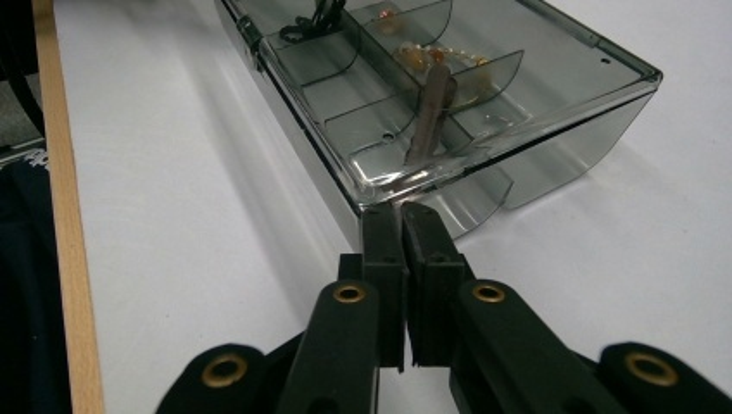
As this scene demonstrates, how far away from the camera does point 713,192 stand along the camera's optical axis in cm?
16.4

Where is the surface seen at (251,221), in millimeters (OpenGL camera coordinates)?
(-47, -6, -156)

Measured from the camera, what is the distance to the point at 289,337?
12.9 cm

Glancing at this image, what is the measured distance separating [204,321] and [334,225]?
6.0cm

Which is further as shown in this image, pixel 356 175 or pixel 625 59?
pixel 625 59

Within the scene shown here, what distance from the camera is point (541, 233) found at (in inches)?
6.00

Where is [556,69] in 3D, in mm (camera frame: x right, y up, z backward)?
(86, 62, -168)

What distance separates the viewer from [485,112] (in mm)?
190

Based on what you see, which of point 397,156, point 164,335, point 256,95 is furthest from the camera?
point 256,95

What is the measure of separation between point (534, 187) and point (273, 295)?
110 millimetres

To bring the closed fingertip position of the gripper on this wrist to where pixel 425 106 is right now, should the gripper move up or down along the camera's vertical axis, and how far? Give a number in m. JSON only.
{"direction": "up", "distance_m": 0.049}

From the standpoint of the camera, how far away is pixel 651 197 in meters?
0.163

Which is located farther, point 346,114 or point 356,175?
point 346,114

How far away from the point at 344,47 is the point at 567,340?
176mm

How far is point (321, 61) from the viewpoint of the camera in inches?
8.17

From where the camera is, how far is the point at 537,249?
0.486 feet

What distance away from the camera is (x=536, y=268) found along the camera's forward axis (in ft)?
0.471

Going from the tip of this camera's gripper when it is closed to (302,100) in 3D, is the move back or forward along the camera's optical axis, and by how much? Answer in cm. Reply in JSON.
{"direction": "forward", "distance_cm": 1.8}

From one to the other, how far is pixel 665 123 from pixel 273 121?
199 millimetres

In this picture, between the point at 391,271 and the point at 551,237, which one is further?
the point at 551,237

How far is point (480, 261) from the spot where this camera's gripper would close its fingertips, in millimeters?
51

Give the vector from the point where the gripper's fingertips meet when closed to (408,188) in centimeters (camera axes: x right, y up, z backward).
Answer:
(0.2, 1.1, 1.5)

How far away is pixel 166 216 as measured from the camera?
6.24 inches

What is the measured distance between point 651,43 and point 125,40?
330 millimetres

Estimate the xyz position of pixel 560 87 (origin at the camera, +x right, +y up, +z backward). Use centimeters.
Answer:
(8.9, 5.5, -17.0)

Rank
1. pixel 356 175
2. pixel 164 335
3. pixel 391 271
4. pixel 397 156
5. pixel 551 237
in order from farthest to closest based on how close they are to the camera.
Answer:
pixel 397 156 → pixel 551 237 → pixel 164 335 → pixel 356 175 → pixel 391 271
